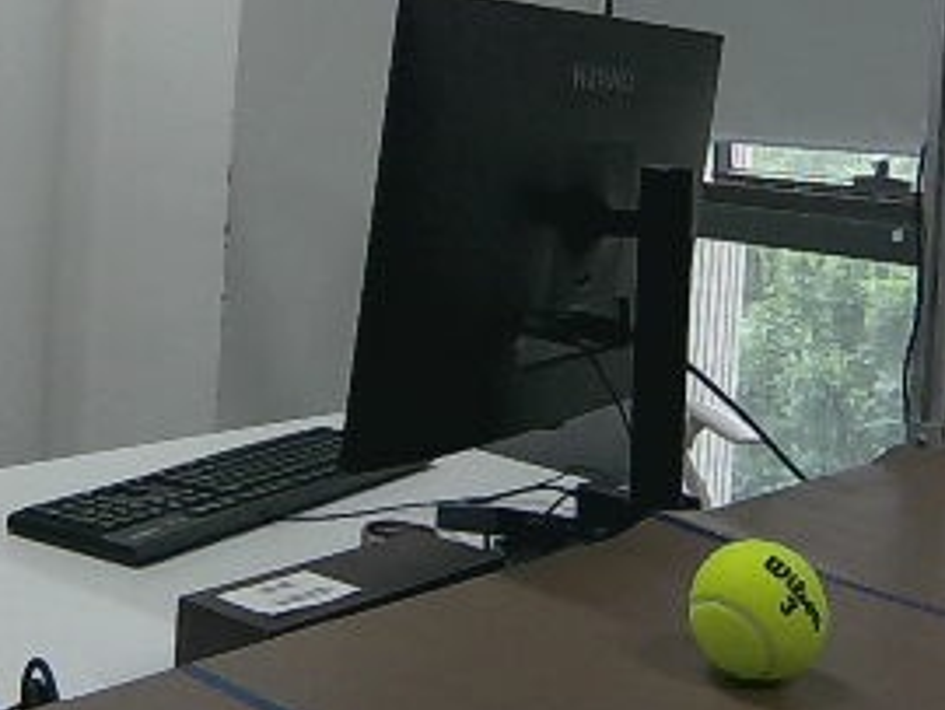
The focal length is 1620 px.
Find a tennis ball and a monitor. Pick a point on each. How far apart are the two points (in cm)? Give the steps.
Tennis ball: pixel (754, 596), depth ~ 79.8 cm
Monitor: pixel (505, 320), depth ~ 117.0 cm
Difference across the image ~ 13.5 cm
Depth difference = 117.0 - 79.8 = 37.2 cm
Straight-line distance = sqrt(difference across the image**2 + depth difference**2) = sqrt(13.5**2 + 37.2**2) = 39.6 cm
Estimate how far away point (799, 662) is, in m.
0.80
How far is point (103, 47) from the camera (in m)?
2.56
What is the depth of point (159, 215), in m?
2.49
